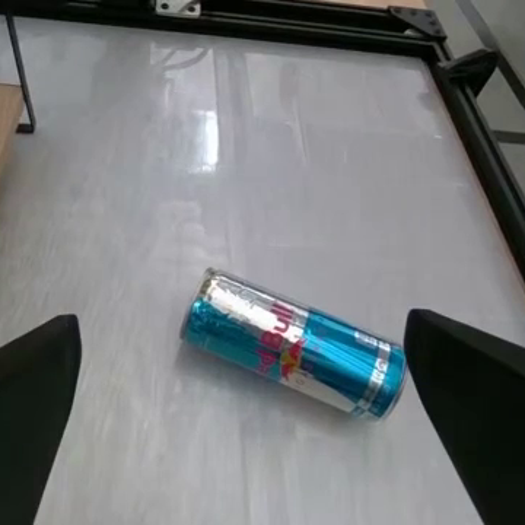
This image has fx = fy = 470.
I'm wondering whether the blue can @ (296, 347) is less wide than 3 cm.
no
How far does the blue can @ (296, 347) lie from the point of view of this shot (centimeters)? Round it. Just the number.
29
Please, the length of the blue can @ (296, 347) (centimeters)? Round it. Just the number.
14
